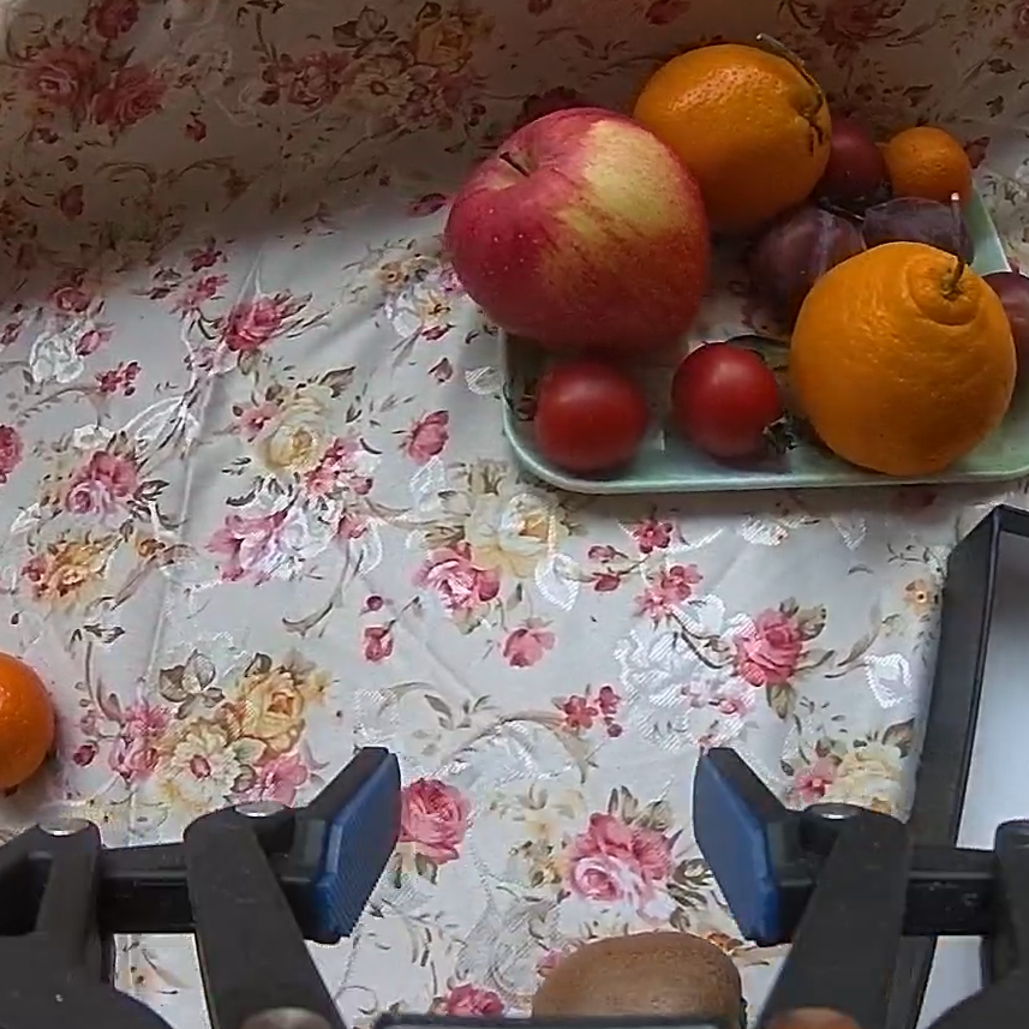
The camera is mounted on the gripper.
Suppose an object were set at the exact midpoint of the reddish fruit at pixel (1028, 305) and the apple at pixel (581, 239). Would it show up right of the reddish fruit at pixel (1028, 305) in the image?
no
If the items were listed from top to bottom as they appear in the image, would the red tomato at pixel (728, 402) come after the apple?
yes
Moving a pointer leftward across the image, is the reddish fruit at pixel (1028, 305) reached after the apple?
no
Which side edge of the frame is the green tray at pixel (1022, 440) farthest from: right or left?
left
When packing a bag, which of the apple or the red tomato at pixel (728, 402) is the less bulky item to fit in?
the red tomato
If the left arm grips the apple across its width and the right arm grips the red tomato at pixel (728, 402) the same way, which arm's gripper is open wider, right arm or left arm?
left arm
